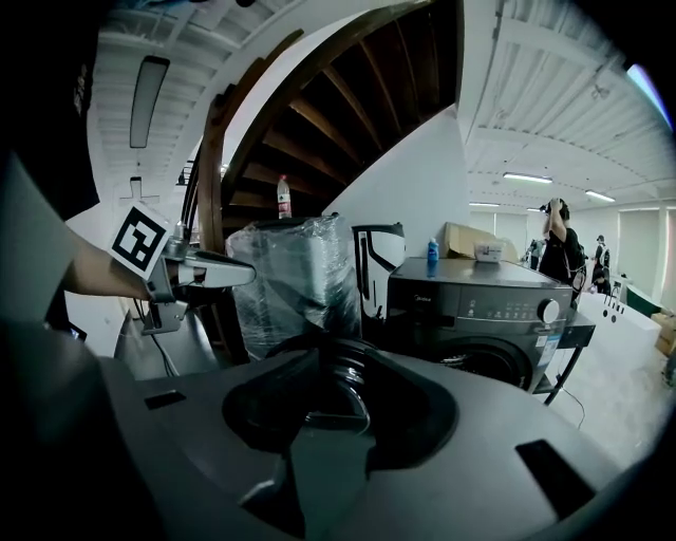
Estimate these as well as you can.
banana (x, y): no banana in this image
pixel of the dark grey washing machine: (481, 296)
